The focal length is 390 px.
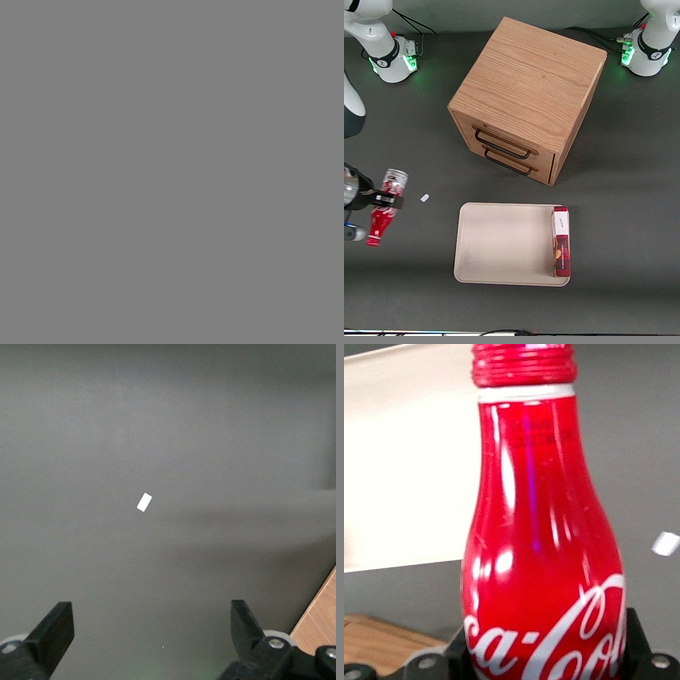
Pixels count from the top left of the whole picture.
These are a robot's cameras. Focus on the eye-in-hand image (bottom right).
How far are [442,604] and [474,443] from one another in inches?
8.76

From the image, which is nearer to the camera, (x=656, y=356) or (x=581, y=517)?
(x=581, y=517)

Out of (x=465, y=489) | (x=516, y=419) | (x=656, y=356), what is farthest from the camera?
(x=465, y=489)

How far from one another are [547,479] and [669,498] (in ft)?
1.200

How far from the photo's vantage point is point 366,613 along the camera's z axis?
23.12 inches

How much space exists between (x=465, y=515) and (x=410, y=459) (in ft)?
0.317

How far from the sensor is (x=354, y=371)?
0.487m

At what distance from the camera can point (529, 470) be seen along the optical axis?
0.312ft

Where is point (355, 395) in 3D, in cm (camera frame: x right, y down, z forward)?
(-18.7, -14.1, 49.7)

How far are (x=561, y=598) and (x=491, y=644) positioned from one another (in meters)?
0.023

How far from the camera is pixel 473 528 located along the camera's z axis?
0.107 meters

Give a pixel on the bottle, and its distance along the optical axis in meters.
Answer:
(540, 584), 0.096 meters

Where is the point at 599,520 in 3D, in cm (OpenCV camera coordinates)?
(2.4, 0.2, 10.3)

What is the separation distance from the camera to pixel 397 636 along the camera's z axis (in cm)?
55.3

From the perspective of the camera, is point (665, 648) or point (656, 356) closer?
point (656, 356)

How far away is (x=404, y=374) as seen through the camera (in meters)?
0.472

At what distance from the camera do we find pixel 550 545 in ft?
0.314

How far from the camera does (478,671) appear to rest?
0.114 metres
